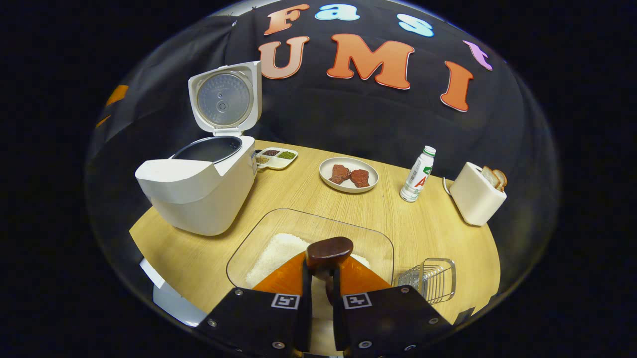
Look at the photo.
Comparing the spot at pixel (x=306, y=221) and the spot at pixel (x=405, y=104), the more distant object is the spot at pixel (x=405, y=104).
The spot at pixel (x=307, y=239) sits 12.4 inches from the camera.
Looking at the spot at pixel (x=395, y=185) and the spot at pixel (x=348, y=135), the one further back is the spot at pixel (x=348, y=135).
